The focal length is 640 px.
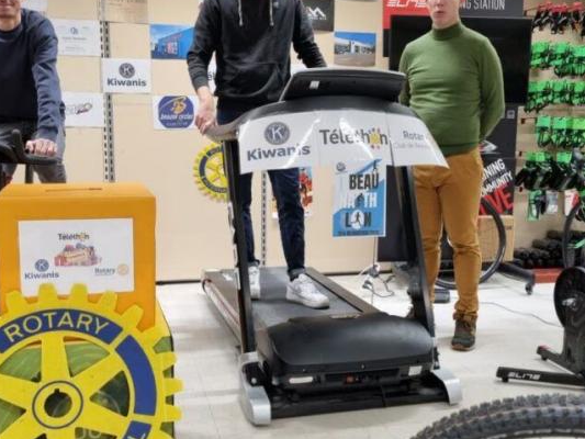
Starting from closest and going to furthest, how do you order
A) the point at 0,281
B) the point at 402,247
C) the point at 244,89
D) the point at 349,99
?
the point at 0,281 → the point at 349,99 → the point at 244,89 → the point at 402,247

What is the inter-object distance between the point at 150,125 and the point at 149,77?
0.32 meters

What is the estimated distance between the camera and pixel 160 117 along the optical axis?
435 cm

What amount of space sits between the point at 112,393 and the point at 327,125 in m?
1.06

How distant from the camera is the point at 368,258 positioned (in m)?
4.80

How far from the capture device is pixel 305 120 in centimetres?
211

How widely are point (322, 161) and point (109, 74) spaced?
2.66 m

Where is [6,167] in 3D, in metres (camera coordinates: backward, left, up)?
(-2.61, 1.16, 0.21)

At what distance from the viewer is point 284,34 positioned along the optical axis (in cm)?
305

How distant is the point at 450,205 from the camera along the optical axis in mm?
3045

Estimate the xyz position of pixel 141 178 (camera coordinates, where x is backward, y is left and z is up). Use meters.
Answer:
(-4.37, 1.03, 0.28)

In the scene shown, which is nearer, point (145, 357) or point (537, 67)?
point (145, 357)

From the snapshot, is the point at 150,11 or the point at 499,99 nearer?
the point at 499,99

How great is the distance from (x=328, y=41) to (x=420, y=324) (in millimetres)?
2538

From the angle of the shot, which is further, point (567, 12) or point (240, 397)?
point (567, 12)

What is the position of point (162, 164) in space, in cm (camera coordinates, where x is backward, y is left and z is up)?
(-441, 89, 38)

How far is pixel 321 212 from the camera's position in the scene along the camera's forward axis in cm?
468

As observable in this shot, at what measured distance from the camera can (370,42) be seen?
4530 millimetres

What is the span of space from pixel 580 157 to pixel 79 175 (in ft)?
10.6

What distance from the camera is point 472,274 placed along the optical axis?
3093 mm

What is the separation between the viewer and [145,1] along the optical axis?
13.8ft

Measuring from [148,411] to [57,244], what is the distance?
482mm

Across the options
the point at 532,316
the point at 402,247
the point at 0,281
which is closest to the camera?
the point at 0,281
